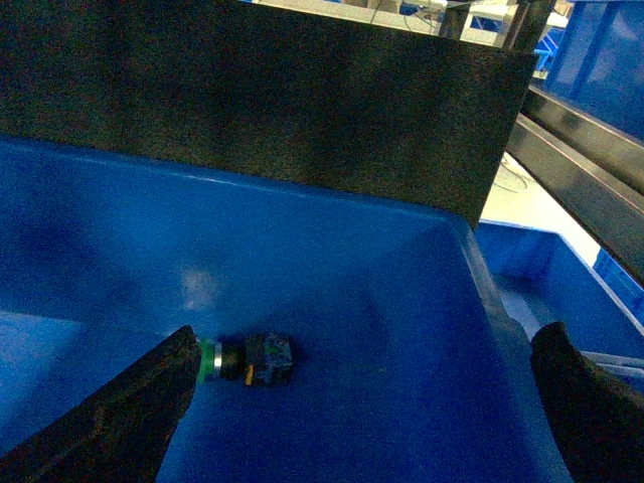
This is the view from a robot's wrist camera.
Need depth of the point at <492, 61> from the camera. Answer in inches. 10.0 inches
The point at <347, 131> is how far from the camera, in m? 0.278 metres
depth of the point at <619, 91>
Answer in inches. 21.9 inches
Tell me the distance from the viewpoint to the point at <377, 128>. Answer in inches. 10.9 inches
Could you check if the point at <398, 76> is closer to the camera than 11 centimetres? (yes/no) no
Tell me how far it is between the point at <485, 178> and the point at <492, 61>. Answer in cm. 7.8 centimetres
